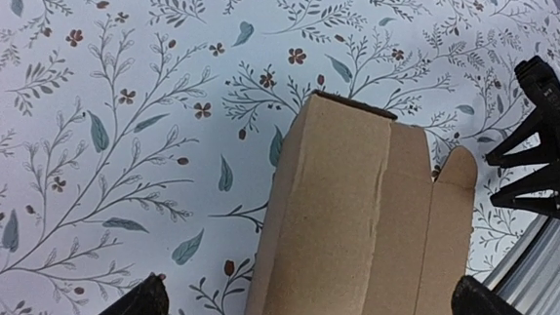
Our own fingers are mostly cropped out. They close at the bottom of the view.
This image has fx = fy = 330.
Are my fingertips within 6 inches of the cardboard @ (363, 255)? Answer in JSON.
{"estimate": true}
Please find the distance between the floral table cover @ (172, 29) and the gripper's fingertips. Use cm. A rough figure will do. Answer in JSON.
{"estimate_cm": 24}
